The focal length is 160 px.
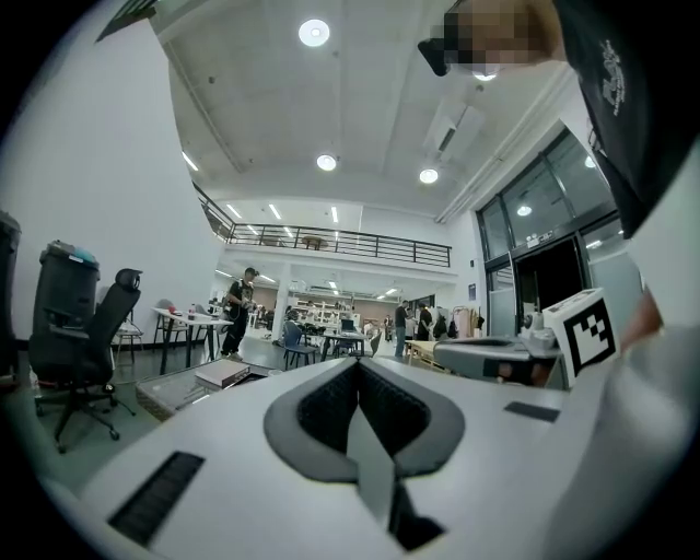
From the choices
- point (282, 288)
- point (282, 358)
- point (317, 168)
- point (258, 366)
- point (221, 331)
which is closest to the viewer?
point (258, 366)

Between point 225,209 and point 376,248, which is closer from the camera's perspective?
point 376,248

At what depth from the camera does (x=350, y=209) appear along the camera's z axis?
21.859 feet

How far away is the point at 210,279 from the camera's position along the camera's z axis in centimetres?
282.7

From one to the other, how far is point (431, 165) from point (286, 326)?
572.8 cm

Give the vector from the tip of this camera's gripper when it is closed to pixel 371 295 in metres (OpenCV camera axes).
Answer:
(0.782, 0.614, 6.504)

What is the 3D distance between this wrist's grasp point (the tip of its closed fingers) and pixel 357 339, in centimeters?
225.3

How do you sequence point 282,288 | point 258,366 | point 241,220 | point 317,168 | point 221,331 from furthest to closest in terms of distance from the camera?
point 241,220 > point 317,168 > point 282,288 > point 221,331 > point 258,366

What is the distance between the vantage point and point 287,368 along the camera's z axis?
94.70 inches

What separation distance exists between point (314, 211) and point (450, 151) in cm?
570.5

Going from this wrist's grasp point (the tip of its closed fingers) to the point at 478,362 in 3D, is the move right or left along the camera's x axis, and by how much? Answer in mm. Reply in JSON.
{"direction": "right", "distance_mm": 126}

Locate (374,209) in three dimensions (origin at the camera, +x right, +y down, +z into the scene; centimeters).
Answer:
(82.0, -251.6, 564.8)

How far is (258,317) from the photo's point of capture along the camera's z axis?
6759 mm

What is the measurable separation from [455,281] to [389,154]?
14.539 ft

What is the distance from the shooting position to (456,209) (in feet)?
14.765

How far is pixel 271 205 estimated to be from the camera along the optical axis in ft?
21.576

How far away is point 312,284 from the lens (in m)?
6.075

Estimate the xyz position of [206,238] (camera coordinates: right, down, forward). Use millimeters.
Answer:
(-2780, -774, 2517)

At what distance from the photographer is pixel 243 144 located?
398.8 centimetres

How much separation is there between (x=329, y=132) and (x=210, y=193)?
5.561 meters

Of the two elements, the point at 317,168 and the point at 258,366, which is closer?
the point at 258,366

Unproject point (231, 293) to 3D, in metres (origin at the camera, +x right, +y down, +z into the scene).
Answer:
(-2.031, 0.242, 2.431)

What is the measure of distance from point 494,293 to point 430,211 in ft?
11.347

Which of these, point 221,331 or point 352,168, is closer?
point 221,331

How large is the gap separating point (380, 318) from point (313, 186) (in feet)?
18.118

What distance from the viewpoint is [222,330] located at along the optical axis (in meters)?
2.404

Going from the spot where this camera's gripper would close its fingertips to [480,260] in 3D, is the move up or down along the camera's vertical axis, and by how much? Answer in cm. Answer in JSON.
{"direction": "up", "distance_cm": 56.4}
